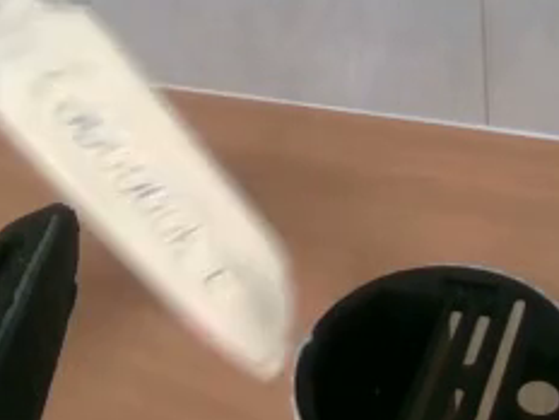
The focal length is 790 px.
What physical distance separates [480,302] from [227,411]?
0.31 metres

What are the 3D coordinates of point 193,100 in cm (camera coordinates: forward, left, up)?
(106.1, 11.2, 14.3)

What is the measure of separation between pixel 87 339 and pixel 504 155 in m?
0.47

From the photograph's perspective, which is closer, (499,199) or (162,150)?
(162,150)

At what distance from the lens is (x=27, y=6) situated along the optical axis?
24.4 cm

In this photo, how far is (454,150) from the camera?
0.86 meters

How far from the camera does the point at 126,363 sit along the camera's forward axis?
0.73 meters

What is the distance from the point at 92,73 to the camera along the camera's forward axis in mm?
251

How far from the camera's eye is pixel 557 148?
32.22 inches

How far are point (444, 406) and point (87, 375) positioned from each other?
0.44 meters

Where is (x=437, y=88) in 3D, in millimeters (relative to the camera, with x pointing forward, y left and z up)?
(857, -172, 131)

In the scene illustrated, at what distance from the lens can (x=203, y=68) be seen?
1.04 meters

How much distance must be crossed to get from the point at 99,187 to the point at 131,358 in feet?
1.67

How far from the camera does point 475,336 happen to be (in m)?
0.39

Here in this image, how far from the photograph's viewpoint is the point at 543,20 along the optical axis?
2.443 feet

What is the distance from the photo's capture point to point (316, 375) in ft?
1.31

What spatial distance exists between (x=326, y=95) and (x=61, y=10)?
722 mm

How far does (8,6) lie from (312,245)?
0.59 m

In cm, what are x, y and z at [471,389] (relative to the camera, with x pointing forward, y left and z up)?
(37.2, -9.3, -8.7)
